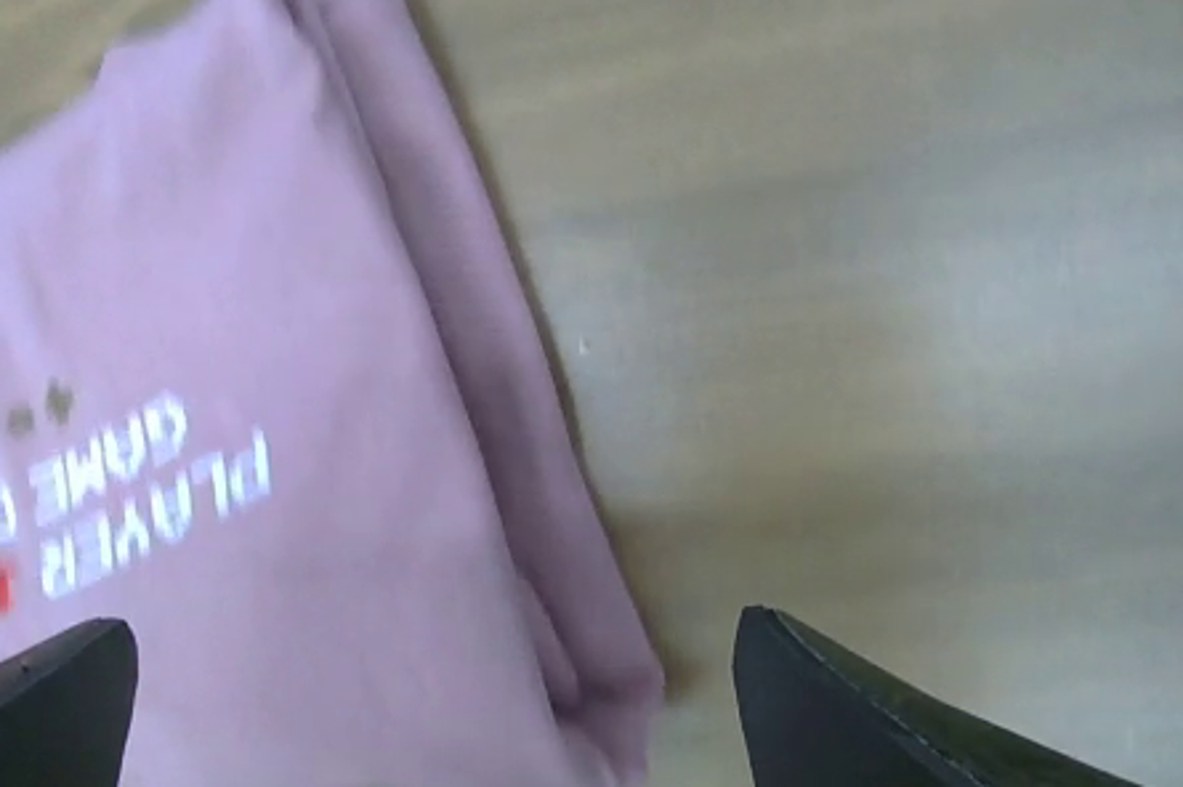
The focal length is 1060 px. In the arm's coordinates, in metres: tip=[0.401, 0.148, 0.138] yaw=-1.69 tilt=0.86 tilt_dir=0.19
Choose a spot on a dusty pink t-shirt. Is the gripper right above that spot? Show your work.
Dusty pink t-shirt: at (192, 373)
Where the gripper would land: (602, 549)
Gap right in the image ≈ -0.091 m
Gap up in the image ≈ 0.044 m
Image right, in the arm's axes = (cos(yaw), sin(yaw)) = (cos(-1.69), sin(-1.69)) = (-0.119, -0.993)
Image up, in the arm's axes = (-sin(yaw), cos(yaw)) = (0.993, -0.119)
Move = gap right · image right + gap up · image up = -0.091 · (-0.119, -0.993) + 0.044 · (0.993, -0.119) = (0.055, 0.085) m
New position = tip + move = (0.401, 0.148) + (0.055, 0.085) = (0.456, 0.233) m
Distance to move = √(0.055² + 0.085²) = 0.101 m
Lined up (within 0.02 m)? 0.101 ≥ 0.02, so no
